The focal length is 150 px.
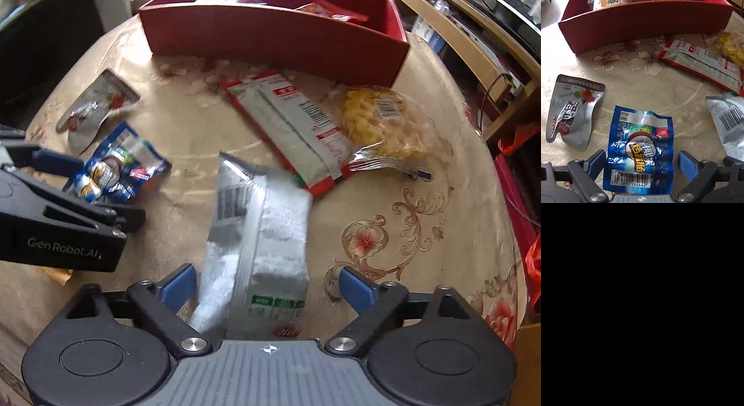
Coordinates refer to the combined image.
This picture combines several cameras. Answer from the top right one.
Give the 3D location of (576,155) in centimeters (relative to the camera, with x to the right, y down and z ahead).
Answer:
(-7.6, 6.0, 15.0)

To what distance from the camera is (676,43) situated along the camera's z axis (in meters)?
0.217

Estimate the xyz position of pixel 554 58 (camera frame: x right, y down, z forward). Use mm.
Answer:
(-154, -81, 225)

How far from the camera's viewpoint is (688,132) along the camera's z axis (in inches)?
6.36

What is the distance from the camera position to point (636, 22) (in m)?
0.201

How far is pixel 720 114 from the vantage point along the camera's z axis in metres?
0.152

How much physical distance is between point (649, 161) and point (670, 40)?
0.610 feet

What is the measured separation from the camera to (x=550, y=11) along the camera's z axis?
0.951m

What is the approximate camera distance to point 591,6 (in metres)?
0.223

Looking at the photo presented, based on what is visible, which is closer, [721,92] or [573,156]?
[573,156]

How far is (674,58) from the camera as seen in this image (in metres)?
0.201

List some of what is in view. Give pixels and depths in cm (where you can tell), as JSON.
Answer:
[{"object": "blue sausage packet", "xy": [640, 149], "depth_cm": 13.2}, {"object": "red box", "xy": [640, 24], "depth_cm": 20.5}, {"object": "clear bun packet", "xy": [610, 2]}]

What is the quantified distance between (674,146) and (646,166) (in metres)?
0.045

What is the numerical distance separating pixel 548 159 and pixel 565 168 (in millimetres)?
92

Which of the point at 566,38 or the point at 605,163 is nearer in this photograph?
the point at 605,163

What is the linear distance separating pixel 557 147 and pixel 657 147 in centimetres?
12.1

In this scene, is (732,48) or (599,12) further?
(732,48)

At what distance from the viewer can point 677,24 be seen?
8.57 inches
